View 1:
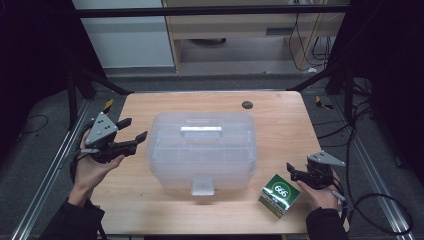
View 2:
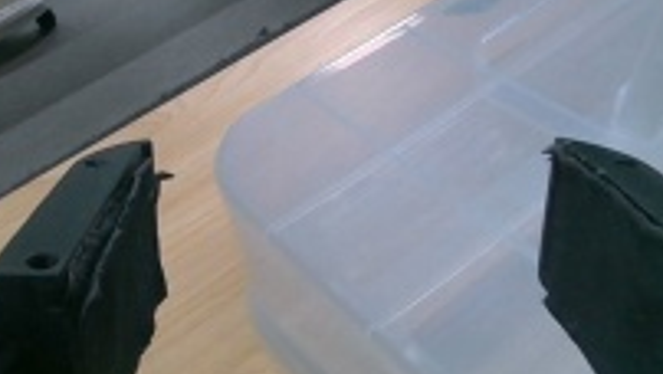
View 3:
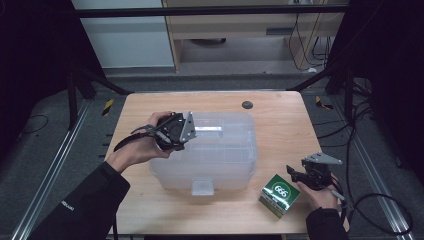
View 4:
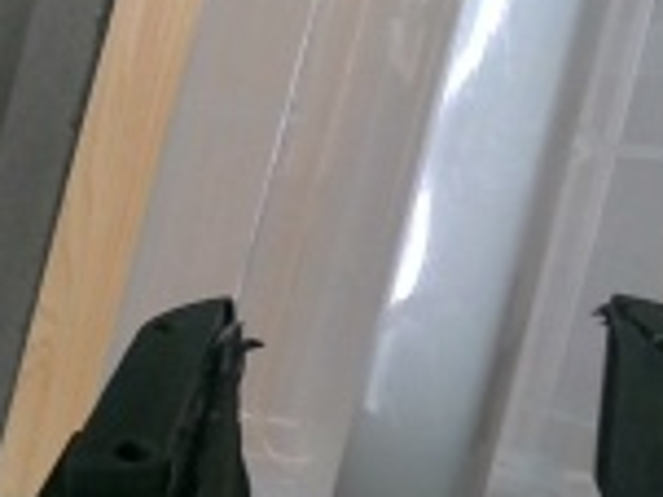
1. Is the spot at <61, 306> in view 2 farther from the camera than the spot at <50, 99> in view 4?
no
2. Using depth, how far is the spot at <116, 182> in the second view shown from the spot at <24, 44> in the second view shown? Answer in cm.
196.6 cm
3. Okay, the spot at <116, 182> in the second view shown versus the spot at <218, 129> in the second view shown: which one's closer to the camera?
the spot at <116, 182> in the second view shown
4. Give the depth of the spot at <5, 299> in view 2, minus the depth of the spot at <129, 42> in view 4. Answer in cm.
-43.3 cm
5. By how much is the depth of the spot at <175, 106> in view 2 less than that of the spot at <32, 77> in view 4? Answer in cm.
106.5 cm
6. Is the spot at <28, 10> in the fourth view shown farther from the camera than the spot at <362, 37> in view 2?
yes
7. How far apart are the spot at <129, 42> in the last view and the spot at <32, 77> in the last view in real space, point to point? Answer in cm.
118.6 cm
